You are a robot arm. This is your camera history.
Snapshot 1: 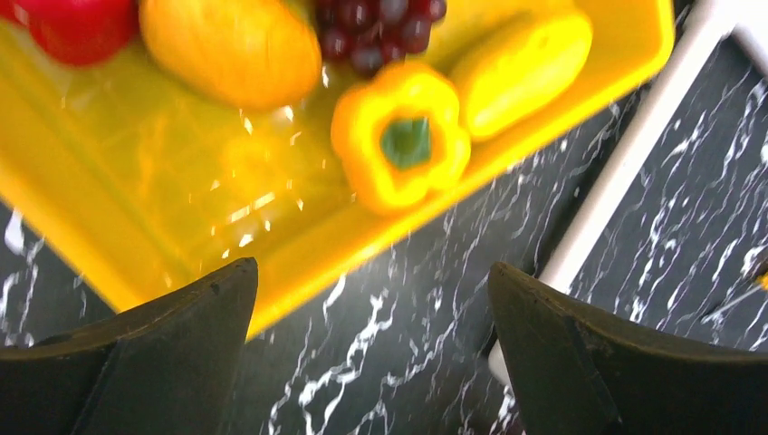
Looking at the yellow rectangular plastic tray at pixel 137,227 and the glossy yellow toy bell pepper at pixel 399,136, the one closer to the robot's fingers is the glossy yellow toy bell pepper.
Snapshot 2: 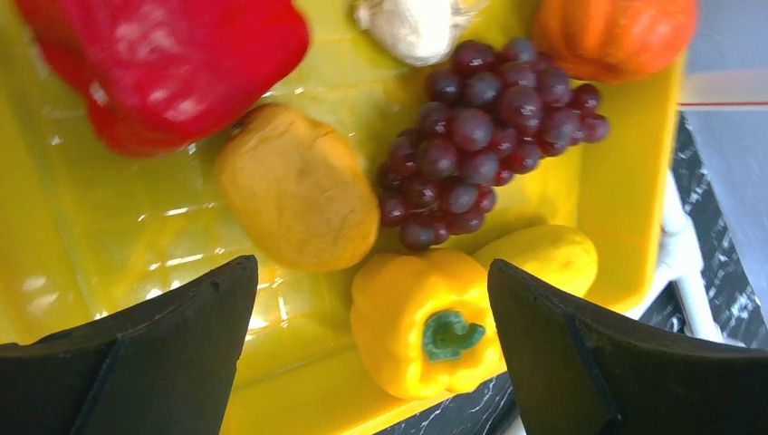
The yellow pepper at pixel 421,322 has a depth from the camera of 181 mm.
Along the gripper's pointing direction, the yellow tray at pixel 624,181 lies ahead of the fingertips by 126 mm.
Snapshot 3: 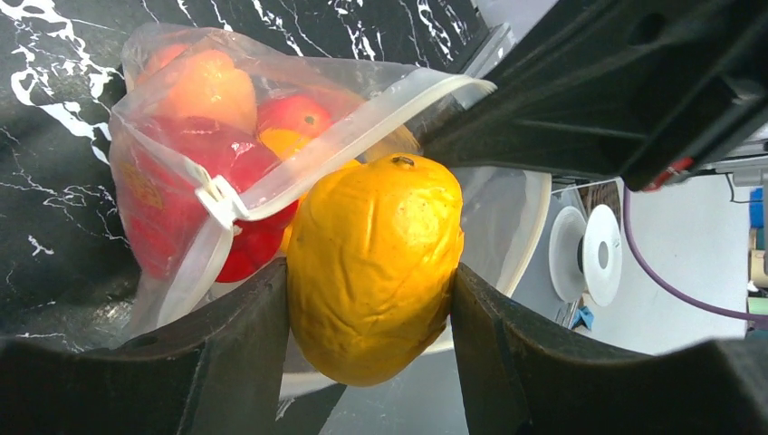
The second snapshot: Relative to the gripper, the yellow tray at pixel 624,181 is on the right.
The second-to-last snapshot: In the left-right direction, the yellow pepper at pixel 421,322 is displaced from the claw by 23 mm right.
